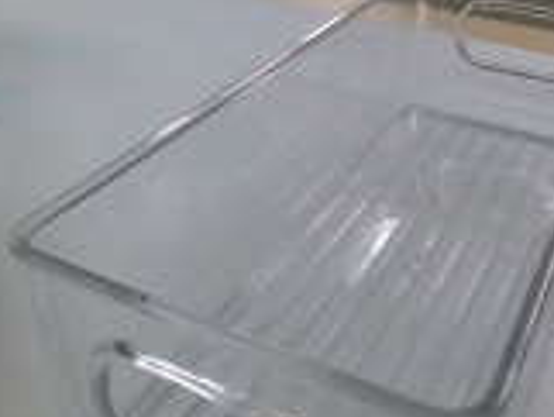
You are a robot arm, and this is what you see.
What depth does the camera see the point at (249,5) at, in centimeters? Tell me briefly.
Around 49.9 cm.
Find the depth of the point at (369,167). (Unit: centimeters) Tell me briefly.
It's 31.8 cm away.
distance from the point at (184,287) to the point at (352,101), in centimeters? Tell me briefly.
I get 11.6 cm.
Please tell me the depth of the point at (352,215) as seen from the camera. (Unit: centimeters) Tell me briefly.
The point at (352,215) sits about 28.9 cm away.
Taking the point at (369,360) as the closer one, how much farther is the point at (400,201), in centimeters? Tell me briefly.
The point at (400,201) is farther by 6.9 cm.
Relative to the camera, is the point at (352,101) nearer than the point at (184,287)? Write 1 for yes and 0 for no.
0
